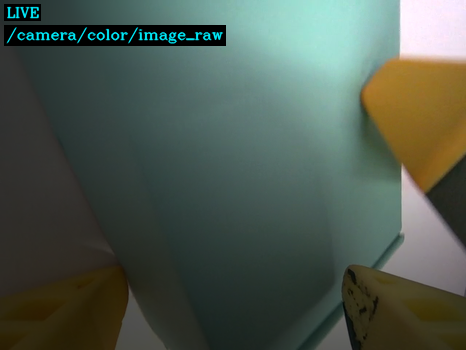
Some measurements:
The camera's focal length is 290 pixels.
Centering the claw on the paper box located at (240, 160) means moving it 0.00 meters right and 0.04 meters up.
